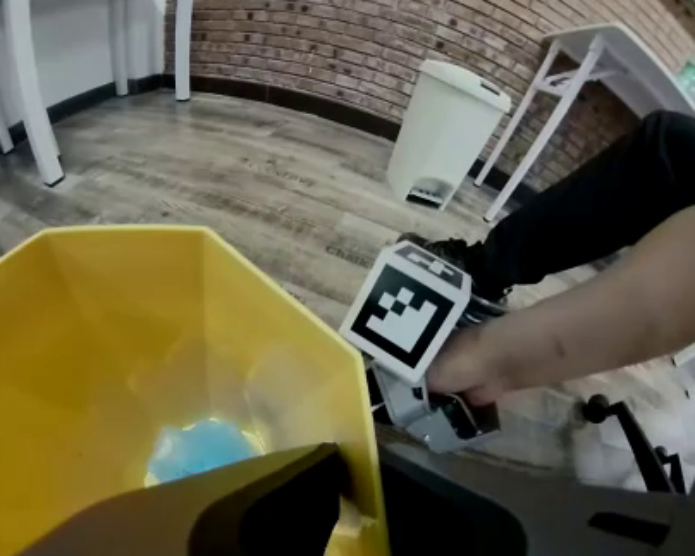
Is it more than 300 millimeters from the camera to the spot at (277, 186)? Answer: Yes
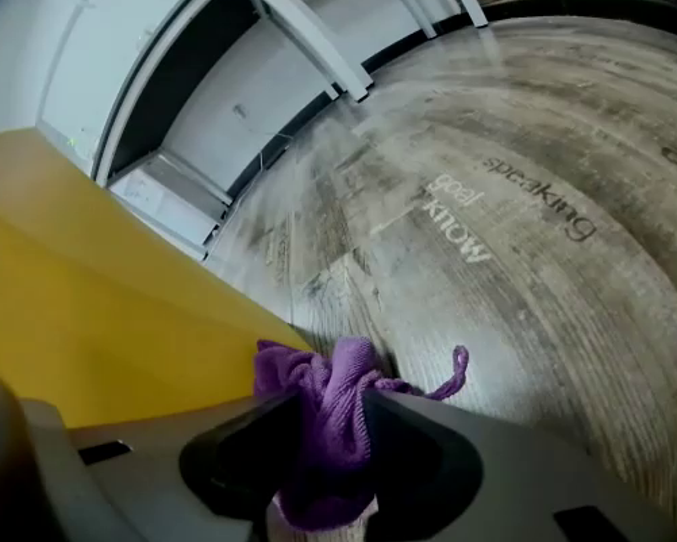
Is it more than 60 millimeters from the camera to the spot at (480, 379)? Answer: Yes
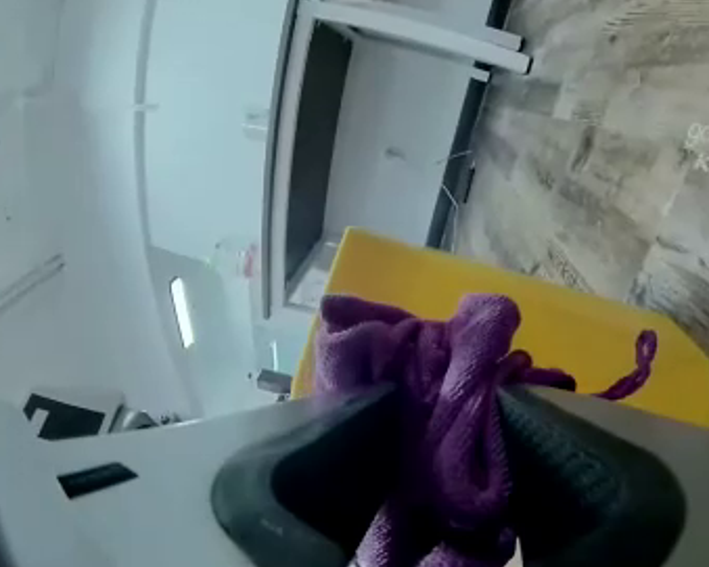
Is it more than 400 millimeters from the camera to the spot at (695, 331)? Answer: No
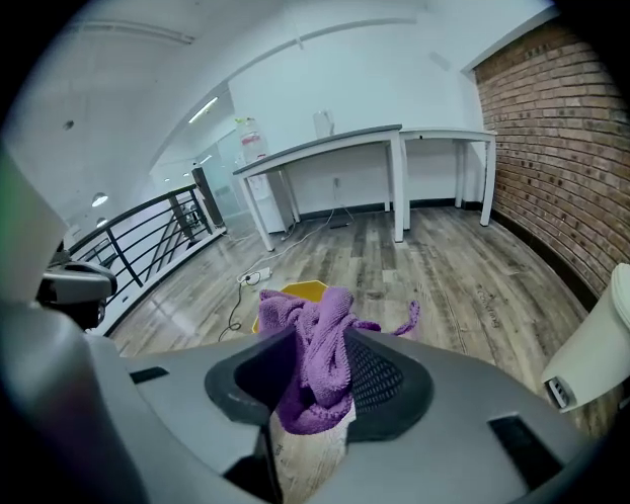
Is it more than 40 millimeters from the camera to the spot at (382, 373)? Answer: Yes
